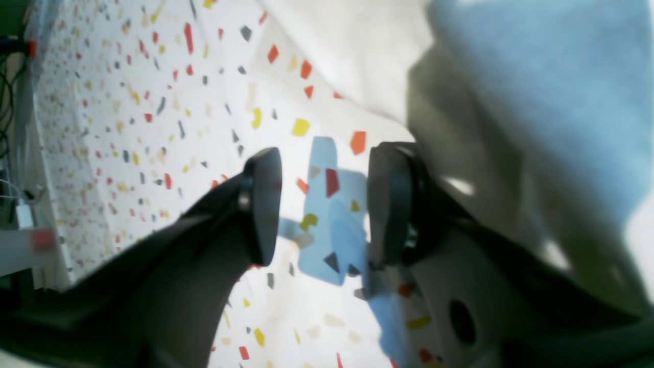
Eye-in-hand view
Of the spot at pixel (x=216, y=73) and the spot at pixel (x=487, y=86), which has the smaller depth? spot at pixel (x=487, y=86)
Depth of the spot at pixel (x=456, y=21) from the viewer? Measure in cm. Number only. 9.3
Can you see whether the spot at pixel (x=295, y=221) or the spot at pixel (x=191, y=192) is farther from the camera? spot at pixel (x=191, y=192)
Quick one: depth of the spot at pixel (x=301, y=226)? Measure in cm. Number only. 14.9
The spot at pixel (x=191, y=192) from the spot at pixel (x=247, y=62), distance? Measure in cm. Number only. 10.9
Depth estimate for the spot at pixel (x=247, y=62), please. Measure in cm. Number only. 15.8
